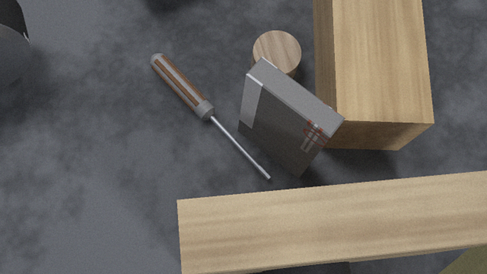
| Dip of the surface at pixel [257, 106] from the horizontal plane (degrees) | 90 |
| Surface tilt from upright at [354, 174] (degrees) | 90 |
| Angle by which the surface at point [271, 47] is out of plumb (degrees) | 90 |
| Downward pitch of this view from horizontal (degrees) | 73 |
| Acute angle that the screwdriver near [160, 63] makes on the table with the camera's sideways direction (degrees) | 47 |
